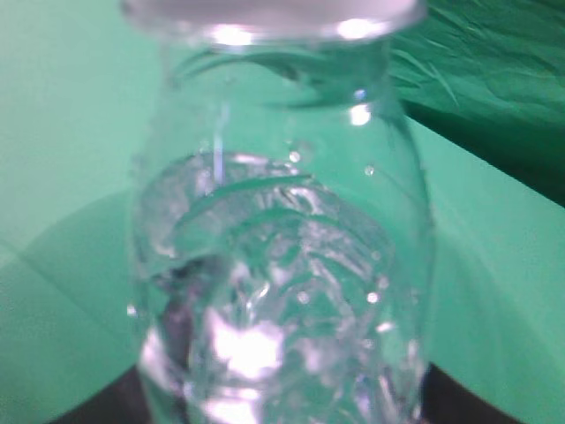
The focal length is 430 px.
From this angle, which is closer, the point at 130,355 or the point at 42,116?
the point at 130,355

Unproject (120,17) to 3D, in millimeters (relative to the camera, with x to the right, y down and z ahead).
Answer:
(-163, -179, 435)

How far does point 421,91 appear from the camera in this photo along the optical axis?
460 millimetres

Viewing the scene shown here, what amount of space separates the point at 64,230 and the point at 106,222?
0.02 metres

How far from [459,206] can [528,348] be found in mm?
123

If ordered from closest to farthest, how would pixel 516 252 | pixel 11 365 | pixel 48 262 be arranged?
pixel 11 365
pixel 48 262
pixel 516 252

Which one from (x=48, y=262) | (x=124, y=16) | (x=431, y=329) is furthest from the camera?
(x=124, y=16)

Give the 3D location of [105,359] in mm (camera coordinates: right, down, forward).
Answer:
(-90, 82, 221)

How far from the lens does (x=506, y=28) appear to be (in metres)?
0.40

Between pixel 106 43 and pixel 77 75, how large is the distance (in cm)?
5.8

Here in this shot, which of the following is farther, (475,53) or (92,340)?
(475,53)

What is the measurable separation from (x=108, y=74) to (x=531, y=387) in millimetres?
390

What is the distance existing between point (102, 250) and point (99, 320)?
1.74 inches

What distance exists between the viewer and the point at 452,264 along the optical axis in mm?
325

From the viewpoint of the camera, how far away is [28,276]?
23.7 centimetres

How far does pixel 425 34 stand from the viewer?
437mm

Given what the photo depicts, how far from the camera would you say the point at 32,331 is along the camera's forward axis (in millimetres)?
220

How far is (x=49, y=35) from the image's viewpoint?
1.268 ft

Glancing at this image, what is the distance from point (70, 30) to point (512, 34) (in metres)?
0.40

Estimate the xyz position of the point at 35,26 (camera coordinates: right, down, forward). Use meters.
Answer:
(-0.223, -0.153, 0.392)

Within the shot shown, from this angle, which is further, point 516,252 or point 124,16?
point 124,16

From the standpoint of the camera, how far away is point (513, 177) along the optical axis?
1.480 feet

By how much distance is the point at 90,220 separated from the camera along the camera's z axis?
0.887 feet
